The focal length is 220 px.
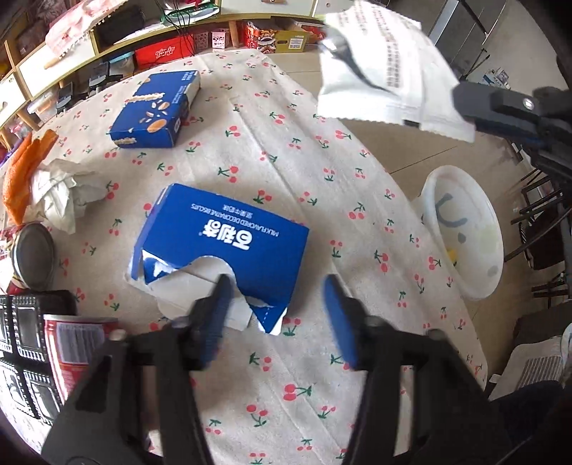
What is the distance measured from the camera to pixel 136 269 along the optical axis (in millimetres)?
113

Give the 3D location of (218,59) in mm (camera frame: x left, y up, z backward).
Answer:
(76, 215, -219)

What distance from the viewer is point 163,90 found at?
0.15m

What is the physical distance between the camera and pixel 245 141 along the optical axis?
0.558ft

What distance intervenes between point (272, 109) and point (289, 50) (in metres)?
1.02

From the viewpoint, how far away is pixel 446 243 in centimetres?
32.9

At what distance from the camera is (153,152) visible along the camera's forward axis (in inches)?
6.12

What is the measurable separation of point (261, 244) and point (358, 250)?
0.239 feet

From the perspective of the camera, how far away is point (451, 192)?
27.2 cm

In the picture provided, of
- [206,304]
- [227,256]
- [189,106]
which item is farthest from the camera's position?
[189,106]

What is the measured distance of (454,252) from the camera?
304mm

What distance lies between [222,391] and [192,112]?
0.22m

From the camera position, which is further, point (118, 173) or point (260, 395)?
point (118, 173)

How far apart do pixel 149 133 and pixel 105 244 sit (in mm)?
90

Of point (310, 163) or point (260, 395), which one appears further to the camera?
point (310, 163)

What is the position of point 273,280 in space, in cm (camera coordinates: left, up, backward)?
(0.2, -2.9, -11.4)

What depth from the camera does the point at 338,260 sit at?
14.3cm
